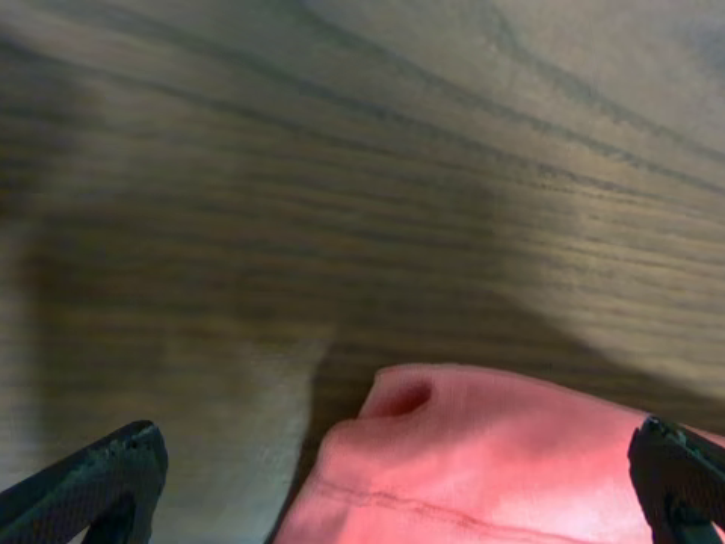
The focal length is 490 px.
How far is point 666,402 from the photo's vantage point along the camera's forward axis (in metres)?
0.162

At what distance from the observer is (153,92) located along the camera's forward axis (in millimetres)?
129

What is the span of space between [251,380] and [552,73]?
136 mm

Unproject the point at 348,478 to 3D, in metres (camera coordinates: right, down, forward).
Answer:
(-0.004, 0.054, 0.128)

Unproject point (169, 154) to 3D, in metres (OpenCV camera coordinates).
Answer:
(-0.049, -0.030, 0.129)

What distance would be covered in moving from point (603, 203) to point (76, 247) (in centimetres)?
15.7

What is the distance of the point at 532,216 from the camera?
0.506 feet

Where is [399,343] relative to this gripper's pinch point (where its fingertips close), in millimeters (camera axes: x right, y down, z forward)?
(5, -14, 45)

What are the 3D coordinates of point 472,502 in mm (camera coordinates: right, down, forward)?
(31, 65, 135)

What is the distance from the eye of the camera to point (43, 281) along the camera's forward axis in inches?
4.73

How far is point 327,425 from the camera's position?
13.3 cm

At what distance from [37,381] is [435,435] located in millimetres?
98

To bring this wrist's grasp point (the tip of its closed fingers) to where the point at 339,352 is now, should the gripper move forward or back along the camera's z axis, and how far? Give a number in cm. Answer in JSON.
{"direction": "forward", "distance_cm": 4.1}

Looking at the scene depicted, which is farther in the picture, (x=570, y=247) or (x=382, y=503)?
(x=570, y=247)

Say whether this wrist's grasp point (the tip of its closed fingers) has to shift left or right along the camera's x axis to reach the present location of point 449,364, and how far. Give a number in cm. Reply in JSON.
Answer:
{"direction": "right", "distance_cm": 2.0}

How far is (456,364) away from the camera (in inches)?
5.65

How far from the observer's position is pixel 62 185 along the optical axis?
12.3 cm

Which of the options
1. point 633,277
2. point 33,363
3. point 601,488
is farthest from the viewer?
point 633,277

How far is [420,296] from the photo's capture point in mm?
143

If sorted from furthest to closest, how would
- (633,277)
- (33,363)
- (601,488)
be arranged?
(633,277) > (601,488) > (33,363)

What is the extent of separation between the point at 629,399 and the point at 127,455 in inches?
5.85

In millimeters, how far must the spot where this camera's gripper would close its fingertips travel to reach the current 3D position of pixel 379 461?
37

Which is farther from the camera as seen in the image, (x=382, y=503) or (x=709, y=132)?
(x=709, y=132)

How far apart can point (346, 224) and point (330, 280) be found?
1.6 cm

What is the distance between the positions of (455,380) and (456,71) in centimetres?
9.4

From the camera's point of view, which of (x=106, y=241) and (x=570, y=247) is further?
(x=570, y=247)

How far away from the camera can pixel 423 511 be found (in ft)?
0.435
